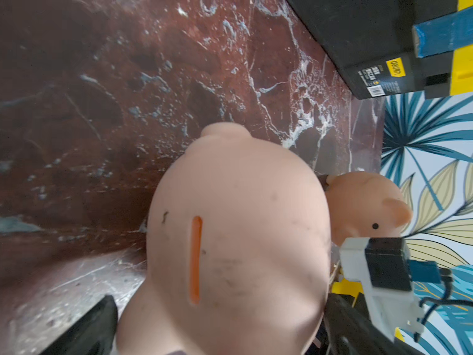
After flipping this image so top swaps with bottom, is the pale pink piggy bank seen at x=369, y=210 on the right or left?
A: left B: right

B

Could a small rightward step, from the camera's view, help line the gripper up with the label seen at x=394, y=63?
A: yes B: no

A

